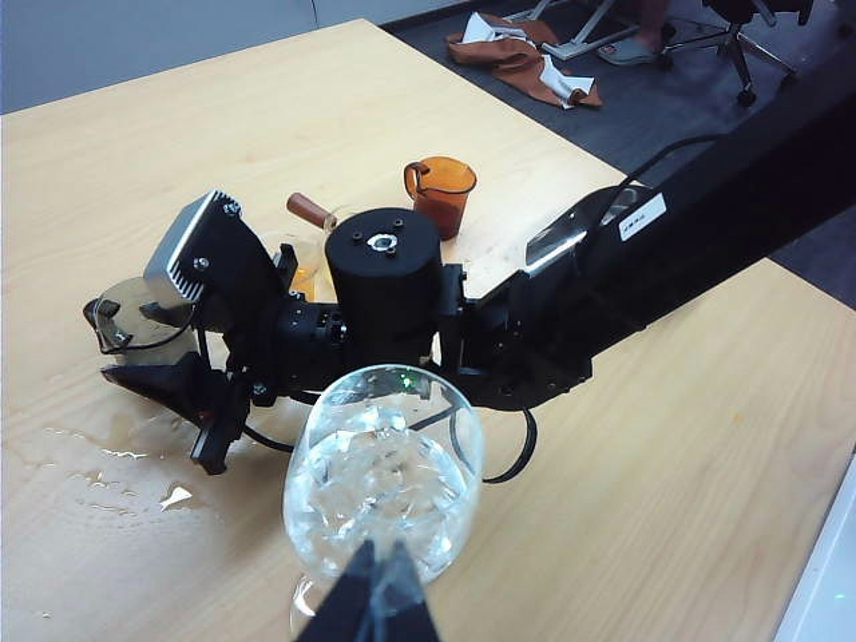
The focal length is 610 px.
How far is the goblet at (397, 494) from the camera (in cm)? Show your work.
Physical span ≈ 7.5 cm
Edges: (283, 502), (478, 489)
Span in pixels = sqrt((478 - 283)^2 + (502 - 489)^2) = 195 px
Depth = focal length * physical span / span in pixels = 610 * 7.5 / 195 = 23.5 cm
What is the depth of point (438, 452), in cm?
24.1
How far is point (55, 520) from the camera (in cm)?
36.9
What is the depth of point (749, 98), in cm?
261.2
